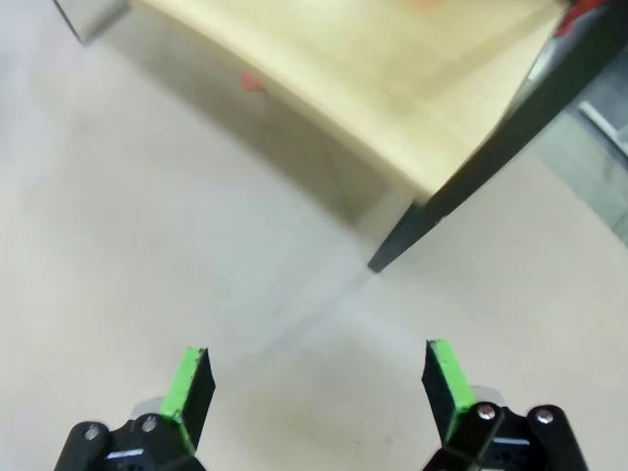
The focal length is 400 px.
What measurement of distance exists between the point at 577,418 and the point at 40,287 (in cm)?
53.7

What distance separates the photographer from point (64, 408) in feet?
0.944

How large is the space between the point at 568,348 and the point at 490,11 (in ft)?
1.006

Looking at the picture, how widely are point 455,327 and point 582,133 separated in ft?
4.849

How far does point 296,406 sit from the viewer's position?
30.3cm

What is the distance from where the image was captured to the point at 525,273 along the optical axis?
33.9cm

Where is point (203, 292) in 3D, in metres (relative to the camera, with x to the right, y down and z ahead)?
(-0.092, 0.047, 0.322)

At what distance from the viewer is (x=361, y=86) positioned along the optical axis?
0.623ft

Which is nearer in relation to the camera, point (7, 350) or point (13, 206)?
point (7, 350)

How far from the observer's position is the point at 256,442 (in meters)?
0.293

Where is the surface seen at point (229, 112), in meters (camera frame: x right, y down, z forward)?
(-0.080, -0.118, 0.364)

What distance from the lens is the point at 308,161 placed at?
35.5 centimetres

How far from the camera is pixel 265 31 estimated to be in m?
0.196

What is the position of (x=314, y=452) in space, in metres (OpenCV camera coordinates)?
(0.001, 0.177, 0.293)

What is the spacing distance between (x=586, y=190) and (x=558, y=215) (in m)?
1.199

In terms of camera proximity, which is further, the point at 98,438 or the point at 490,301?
the point at 490,301

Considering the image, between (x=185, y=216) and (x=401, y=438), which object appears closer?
(x=401, y=438)

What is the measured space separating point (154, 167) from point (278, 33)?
20.4 centimetres

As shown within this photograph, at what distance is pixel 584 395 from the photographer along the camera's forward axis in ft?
1.016

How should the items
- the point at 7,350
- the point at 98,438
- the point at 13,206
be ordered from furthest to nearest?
the point at 13,206
the point at 7,350
the point at 98,438

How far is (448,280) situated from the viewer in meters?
0.334

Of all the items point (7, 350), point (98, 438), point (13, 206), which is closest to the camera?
point (98, 438)

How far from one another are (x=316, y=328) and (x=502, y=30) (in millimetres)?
260
